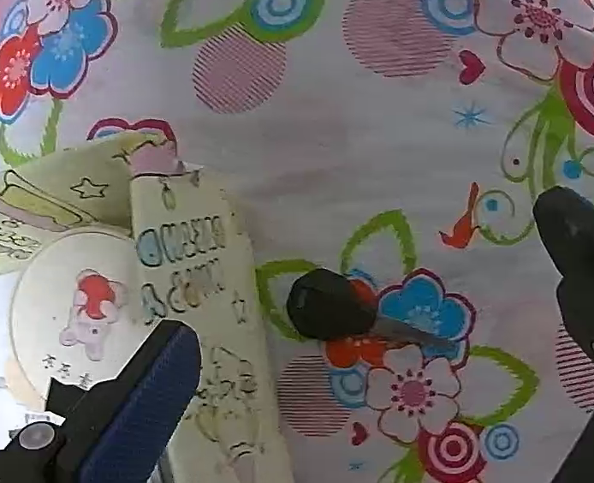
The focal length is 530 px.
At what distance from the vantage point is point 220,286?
0.630ft

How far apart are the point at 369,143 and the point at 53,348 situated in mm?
168

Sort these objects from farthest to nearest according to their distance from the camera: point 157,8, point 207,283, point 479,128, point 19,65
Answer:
point 19,65 > point 157,8 > point 479,128 > point 207,283

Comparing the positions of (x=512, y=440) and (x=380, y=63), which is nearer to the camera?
(x=512, y=440)

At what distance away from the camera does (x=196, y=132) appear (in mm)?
270

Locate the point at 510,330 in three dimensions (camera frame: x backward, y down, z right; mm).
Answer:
(-214, 40, 91)

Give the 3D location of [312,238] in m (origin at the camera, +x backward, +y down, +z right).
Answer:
(-0.244, -0.001, 0.007)

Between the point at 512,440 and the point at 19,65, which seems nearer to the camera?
the point at 512,440

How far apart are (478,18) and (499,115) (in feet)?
0.187

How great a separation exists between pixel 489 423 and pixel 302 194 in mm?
135

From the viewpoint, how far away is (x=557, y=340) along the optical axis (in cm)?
20.7

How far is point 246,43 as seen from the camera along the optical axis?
0.273 m

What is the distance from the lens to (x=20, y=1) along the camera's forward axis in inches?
13.27

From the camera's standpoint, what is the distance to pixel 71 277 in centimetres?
19.1

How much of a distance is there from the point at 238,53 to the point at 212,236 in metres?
0.125

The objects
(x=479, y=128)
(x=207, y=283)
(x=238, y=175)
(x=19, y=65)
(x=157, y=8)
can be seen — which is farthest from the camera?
(x=19, y=65)

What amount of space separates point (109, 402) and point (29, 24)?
34.2cm

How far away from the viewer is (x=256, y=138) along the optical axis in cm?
26.1

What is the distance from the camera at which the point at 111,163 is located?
0.174 m

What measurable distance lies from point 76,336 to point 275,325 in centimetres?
9.3

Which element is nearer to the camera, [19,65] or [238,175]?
[238,175]

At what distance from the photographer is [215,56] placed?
0.908 ft

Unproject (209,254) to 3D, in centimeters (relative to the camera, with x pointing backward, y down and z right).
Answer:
(-19.0, 0.5, -3.2)
